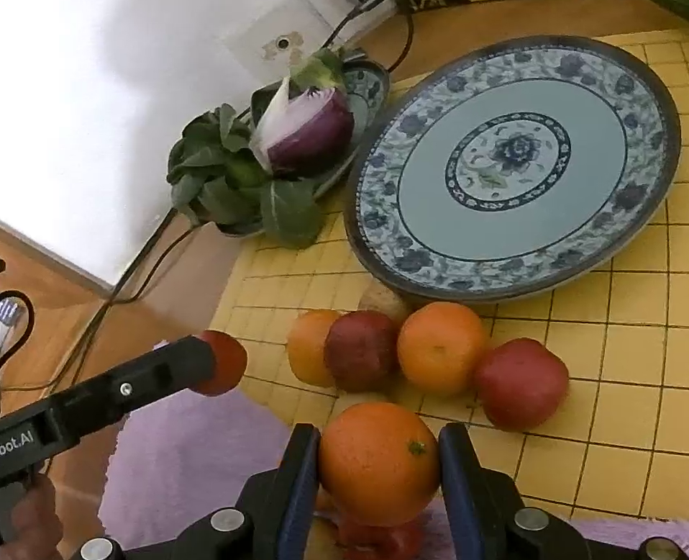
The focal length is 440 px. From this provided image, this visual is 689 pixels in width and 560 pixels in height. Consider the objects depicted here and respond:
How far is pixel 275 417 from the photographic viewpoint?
220 millimetres

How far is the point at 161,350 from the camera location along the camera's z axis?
0.547ft

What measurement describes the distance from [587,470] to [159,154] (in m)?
0.484

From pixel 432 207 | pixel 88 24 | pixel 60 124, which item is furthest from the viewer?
pixel 60 124

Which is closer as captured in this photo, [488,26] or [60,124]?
[488,26]

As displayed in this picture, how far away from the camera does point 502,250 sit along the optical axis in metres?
0.179

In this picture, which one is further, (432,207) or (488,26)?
(488,26)

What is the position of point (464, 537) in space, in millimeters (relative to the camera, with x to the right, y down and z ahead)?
(23, 51, 75)

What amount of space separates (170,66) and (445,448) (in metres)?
0.442

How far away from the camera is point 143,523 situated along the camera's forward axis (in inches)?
9.71

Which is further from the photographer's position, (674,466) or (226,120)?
(226,120)

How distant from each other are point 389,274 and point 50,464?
0.528 metres

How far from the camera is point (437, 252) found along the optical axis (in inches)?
7.86

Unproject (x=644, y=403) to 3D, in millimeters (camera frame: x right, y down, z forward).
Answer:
(100, 40, 119)

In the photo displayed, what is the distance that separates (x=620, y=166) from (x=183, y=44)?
405 millimetres

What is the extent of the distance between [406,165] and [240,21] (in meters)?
0.278

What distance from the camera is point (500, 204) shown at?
193mm

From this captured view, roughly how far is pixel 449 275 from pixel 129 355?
0.343 m

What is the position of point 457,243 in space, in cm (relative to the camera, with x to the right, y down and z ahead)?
(5.1, -1.7, 19.7)

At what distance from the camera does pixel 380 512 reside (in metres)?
0.099

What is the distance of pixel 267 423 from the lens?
0.702 feet

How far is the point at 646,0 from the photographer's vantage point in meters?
0.208

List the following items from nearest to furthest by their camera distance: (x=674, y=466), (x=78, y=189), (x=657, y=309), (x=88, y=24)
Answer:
(x=674, y=466)
(x=657, y=309)
(x=88, y=24)
(x=78, y=189)
